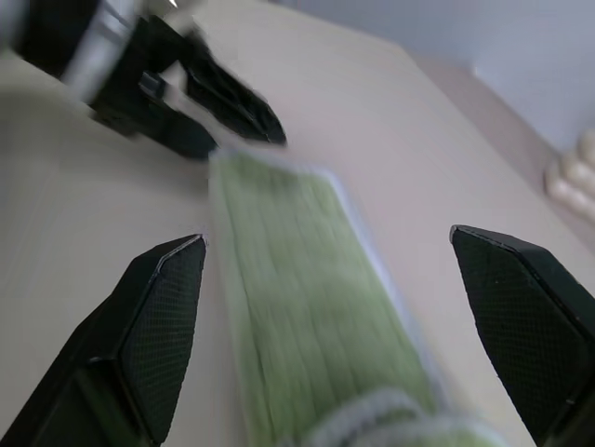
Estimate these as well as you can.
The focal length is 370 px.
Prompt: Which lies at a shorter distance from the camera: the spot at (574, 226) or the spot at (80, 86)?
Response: The spot at (80, 86), by the look of it.

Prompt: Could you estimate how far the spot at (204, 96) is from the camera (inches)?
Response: About 8.6 in from the camera.

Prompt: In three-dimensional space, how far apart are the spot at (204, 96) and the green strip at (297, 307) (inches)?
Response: About 5.3 in.

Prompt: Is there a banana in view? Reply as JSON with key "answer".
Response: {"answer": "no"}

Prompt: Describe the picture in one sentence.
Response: A green cloth with pale edges lies on a whitish table, with dark gripper fingers in the foreground and another black gripper touching the cloth's far end.

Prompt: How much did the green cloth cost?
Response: I can't tell its price from the photo.

